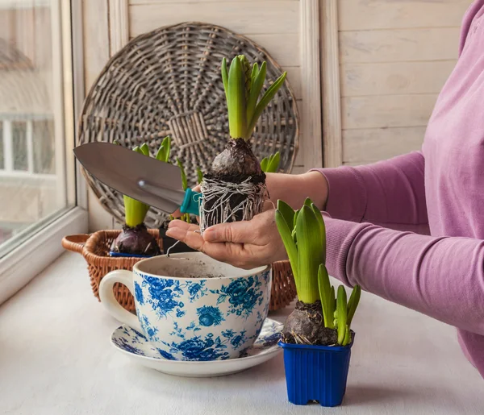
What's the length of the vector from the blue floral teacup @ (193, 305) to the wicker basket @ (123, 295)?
0.28 m.
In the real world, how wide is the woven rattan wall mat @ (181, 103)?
0.37 m.
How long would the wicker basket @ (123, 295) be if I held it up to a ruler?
0.32 m.
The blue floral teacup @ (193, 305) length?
0.19 m.
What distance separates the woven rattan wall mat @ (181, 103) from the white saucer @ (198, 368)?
0.91 m.
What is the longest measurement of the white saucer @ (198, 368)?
0.19 m.
